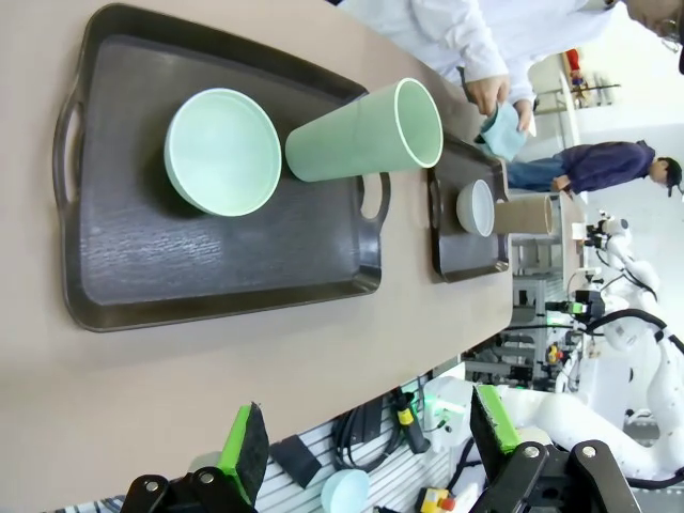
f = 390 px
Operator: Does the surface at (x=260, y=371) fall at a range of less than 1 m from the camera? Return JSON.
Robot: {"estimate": true}
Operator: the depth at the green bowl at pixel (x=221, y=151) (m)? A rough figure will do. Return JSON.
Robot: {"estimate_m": 0.37}
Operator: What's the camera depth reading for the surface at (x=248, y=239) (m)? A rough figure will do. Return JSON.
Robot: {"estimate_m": 0.44}
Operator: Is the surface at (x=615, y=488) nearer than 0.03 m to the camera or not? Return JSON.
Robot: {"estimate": false}
